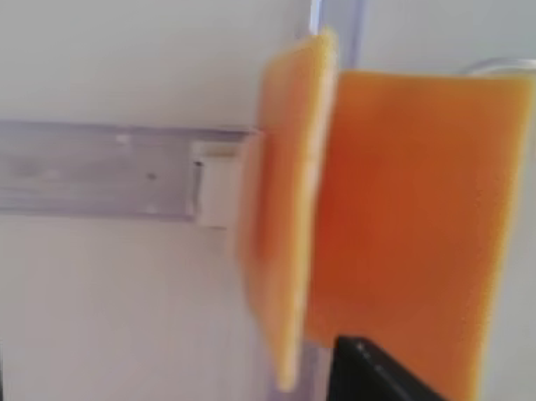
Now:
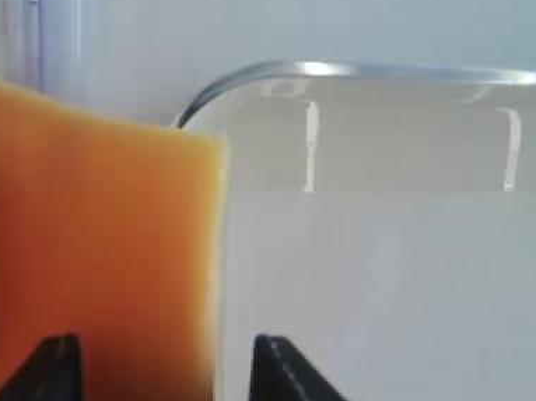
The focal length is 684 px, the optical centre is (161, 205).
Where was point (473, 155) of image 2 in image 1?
out of view
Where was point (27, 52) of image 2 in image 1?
hidden
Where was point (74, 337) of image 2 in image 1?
on the gripper
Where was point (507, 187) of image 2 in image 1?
out of view
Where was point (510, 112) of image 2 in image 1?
out of view
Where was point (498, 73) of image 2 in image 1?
out of view
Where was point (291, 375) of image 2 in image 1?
on the gripper
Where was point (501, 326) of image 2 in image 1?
out of view
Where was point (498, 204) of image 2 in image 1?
out of view
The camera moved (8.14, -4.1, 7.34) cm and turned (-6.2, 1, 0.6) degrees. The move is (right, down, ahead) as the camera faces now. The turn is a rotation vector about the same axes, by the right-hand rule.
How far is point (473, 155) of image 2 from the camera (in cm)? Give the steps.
Same point in image 1: out of view, so can't triangulate
Estimated depth ~ 17.4 cm
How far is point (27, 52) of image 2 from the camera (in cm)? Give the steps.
Same point in image 1: hidden, so can't triangulate
Estimated depth ~ 16.4 cm
